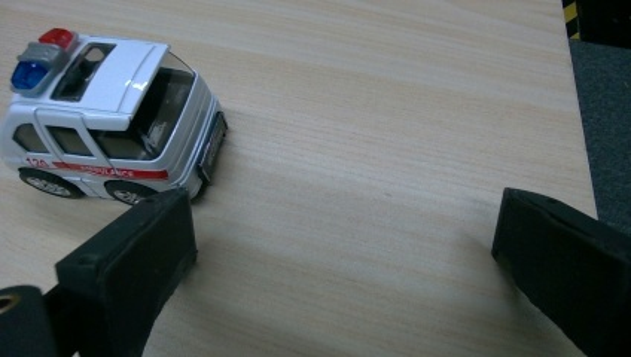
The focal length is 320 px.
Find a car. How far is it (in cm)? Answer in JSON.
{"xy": [104, 140], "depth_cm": 8.0}
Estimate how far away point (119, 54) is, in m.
0.083
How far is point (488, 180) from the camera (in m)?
0.110
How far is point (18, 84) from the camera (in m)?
0.076
